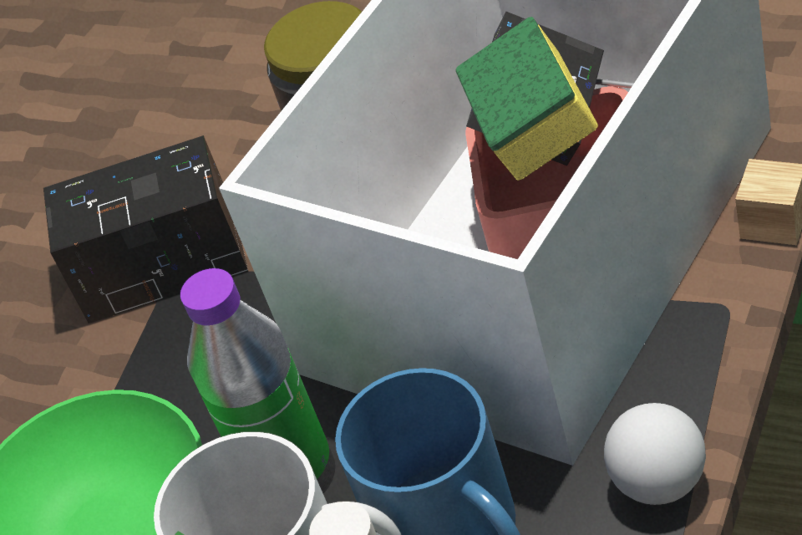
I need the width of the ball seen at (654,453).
Around 0.056 m, I'd say.
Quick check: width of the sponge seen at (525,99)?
It measures about 0.061 m.
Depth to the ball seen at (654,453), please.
Around 0.942 m.
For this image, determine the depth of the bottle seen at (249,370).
Estimated at 0.950 m.
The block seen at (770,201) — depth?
Close to 1.071 m.
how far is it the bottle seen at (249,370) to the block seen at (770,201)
The distance is about 0.350 m.
